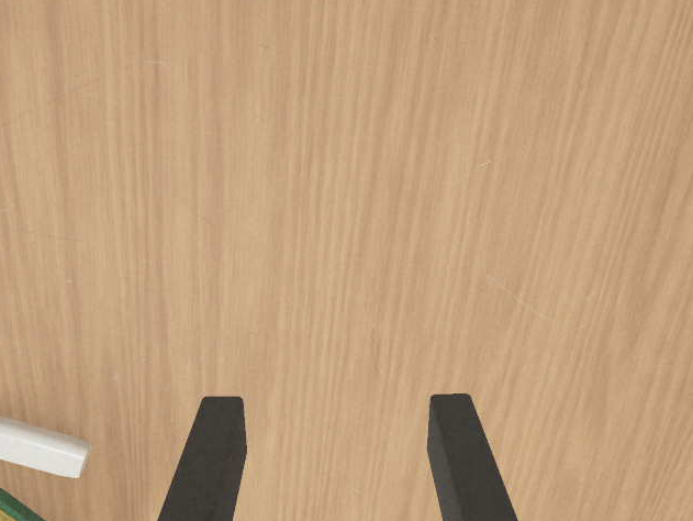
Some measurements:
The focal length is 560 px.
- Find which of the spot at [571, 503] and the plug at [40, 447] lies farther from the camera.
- the spot at [571, 503]
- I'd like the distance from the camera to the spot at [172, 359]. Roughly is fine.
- 19 cm
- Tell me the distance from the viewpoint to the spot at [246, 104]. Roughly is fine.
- 16 cm
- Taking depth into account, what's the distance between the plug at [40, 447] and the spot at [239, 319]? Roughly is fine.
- 8 cm
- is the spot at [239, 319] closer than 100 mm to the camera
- no
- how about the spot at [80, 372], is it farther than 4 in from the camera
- yes
